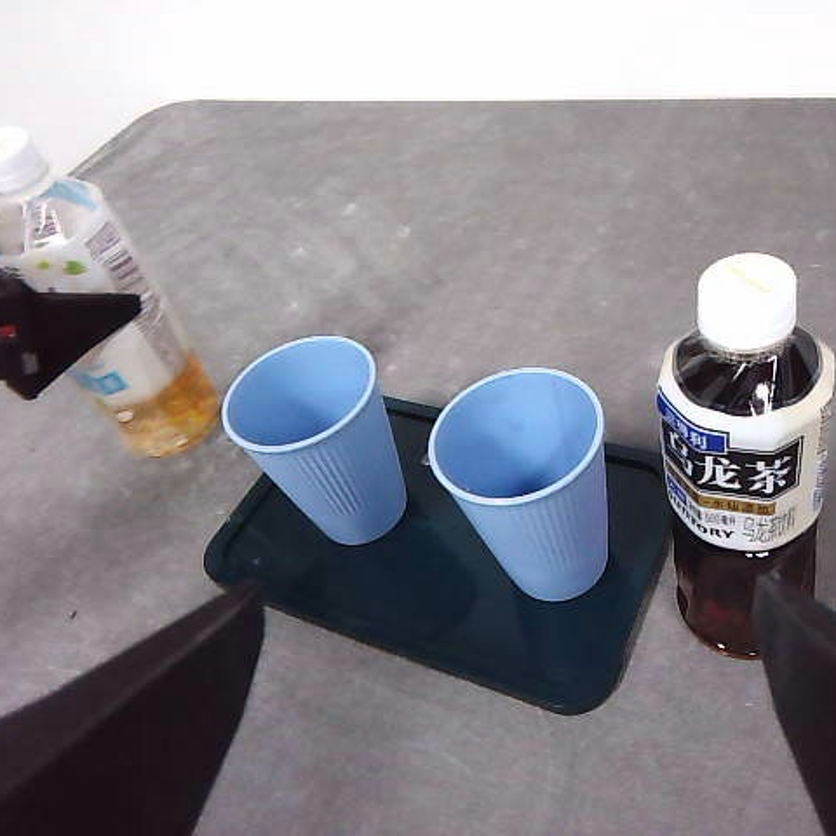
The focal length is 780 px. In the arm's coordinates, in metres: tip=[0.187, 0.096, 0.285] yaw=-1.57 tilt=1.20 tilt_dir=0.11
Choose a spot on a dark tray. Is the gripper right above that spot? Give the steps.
Dark tray: at (422, 593)
Spot straight below the gripper: below the image
Offset right in the image ≈ -0.116 m
Offset up in the image ≈ 0.178 m
Image right, in the arm's axes = (cos(yaw), sin(yaw)) = (cos(-1.57), sin(-1.57)) = (0.001, -1.000)
Image up, in the arm's axes = (-sin(yaw), cos(yaw)) = (1.000, 0.001)
Move = offset right × image right + offset up × image up = -0.116 × (0.001, -1.000) + 0.178 × (1.000, 0.001) = (0.178, 0.116) m
Goal = tip + move = (0.187, 0.096) + (0.178, 0.116) = (0.365, 0.212) m
Distance to move = √(0.178² + 0.116²) = 0.212 m
Lined up (within 0.02 m)? 0.212 ≥ 0.02, so no
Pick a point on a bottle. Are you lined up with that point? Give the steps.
Bottle: at (47, 227)
Spot straight below the gripper: below the image
Offset right in the image ≈ -0.262 m
Offset up in the image ≈ 0.294 m
Image right, in the arm's axes = (cos(yaw), sin(yaw)) = (cos(-1.57), sin(-1.57)) = (0.001, -1.000)
Image up, in the arm's axes = (-sin(yaw), cos(yaw)) = (1.000, 0.001)
Move = offset right × image right + offset up × image up = -0.262 × (0.001, -1.000) + 0.294 × (1.000, 0.001) = (0.294, 0.262) m
Goal = tip + move = (0.187, 0.096) + (0.294, 0.262) = (0.481, 0.358) m
Distance to move = √(0.294² + 0.262²) = 0.394 m
Lined up (within 0.02 m)? 0.394 ≥ 0.02, so no
